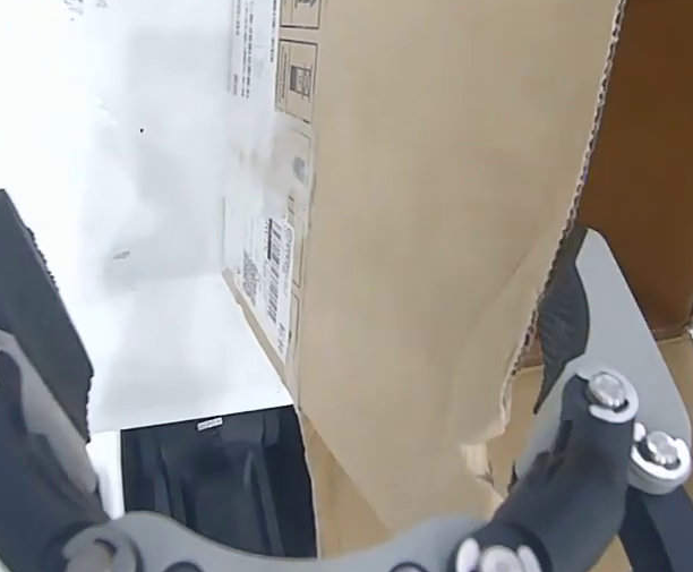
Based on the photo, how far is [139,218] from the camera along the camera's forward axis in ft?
1.18

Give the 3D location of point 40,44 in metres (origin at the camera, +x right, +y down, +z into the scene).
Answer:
(-0.179, -0.139, 0.283)

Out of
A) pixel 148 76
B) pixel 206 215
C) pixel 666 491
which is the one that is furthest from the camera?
pixel 206 215

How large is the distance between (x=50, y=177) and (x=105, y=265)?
72mm

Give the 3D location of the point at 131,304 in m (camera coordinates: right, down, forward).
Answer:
(-0.155, 0.014, 0.385)

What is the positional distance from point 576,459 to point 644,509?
15 mm

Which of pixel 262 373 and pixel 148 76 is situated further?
pixel 262 373

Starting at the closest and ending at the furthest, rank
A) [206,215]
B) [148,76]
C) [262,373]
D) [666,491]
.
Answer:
[666,491], [148,76], [206,215], [262,373]

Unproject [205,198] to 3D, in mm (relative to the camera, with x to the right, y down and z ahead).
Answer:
(-99, -61, 372)

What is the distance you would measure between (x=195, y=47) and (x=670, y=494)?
13.00 inches

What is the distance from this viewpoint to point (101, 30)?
0.29 metres

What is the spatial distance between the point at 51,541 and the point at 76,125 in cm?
30.8

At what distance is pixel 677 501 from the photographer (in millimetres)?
88

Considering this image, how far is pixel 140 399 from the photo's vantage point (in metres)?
0.42

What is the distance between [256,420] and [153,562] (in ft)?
3.00

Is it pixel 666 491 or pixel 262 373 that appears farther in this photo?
pixel 262 373

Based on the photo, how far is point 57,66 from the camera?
293mm

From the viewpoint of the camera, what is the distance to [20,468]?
7.2 cm

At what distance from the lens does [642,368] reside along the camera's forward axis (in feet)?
0.32

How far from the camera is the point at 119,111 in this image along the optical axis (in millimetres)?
320

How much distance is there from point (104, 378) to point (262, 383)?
128 millimetres

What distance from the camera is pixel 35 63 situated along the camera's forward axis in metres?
0.29
